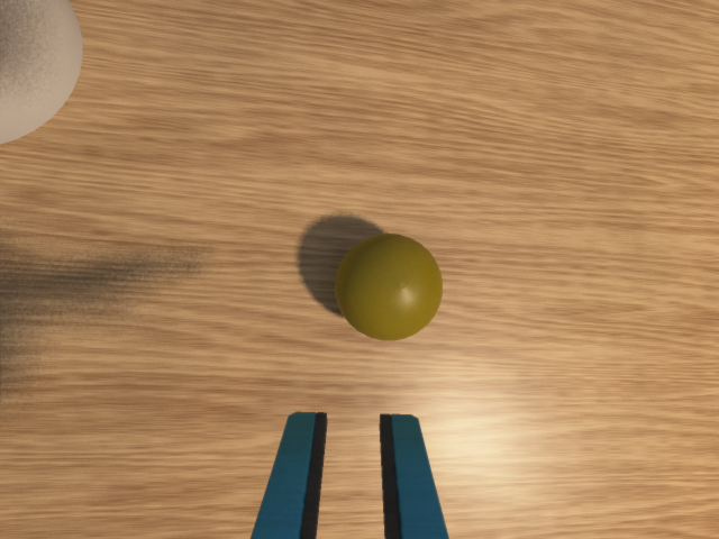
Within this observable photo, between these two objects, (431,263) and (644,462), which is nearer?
(431,263)

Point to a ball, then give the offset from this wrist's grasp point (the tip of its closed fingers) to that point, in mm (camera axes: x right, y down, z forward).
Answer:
[389, 286], offset (12, -26, 62)

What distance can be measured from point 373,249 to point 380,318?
0.026 m

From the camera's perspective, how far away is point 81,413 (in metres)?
0.176

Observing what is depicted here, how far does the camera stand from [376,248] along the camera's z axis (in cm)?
16.4

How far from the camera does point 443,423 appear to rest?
0.201 metres

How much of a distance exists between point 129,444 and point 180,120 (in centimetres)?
13.7

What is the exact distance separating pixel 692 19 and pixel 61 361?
0.356 metres

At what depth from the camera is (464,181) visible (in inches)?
8.31

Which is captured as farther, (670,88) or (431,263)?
(670,88)

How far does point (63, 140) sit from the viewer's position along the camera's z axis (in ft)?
0.595

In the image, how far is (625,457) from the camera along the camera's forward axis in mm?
216

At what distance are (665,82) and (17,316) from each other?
329mm

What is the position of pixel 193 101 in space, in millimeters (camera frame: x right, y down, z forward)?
(-72, -73, 191)

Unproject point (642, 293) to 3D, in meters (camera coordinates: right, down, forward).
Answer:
(0.145, 0.012, 0.224)

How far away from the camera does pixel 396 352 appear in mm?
200

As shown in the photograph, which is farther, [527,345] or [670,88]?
[670,88]

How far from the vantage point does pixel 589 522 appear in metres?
0.211
